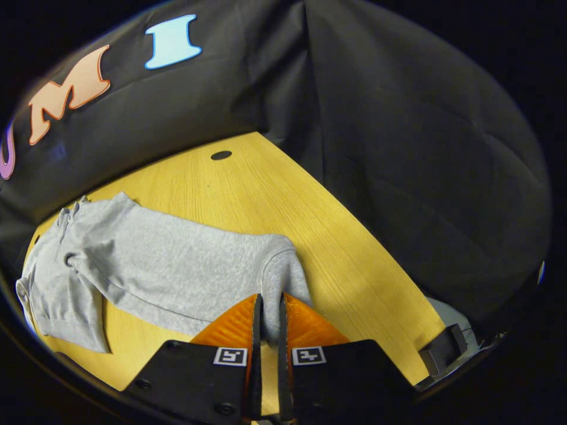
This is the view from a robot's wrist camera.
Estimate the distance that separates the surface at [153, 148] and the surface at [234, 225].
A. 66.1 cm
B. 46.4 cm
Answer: B
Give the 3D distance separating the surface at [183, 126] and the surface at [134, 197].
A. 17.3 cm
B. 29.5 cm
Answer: B
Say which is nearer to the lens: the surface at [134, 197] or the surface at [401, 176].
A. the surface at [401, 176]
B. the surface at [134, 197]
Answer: B
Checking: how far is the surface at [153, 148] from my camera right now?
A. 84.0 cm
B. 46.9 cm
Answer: B
